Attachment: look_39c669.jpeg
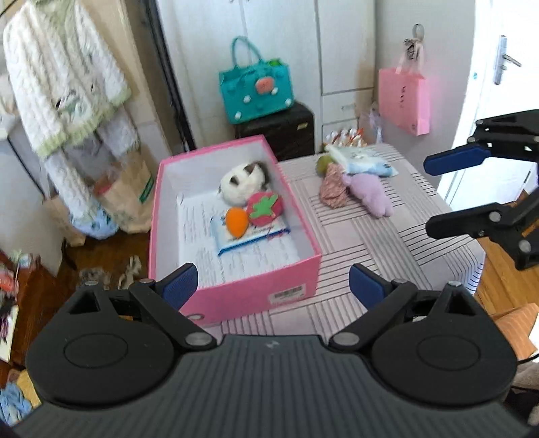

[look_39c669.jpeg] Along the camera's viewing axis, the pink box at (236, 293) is 10.9 inches out.
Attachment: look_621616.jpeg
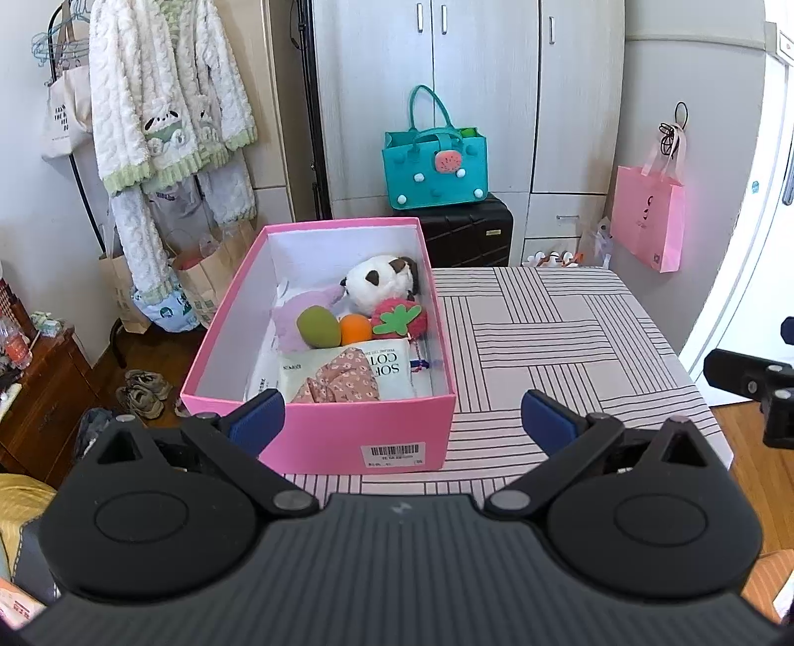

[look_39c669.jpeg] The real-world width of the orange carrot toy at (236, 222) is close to 1.5 inches.
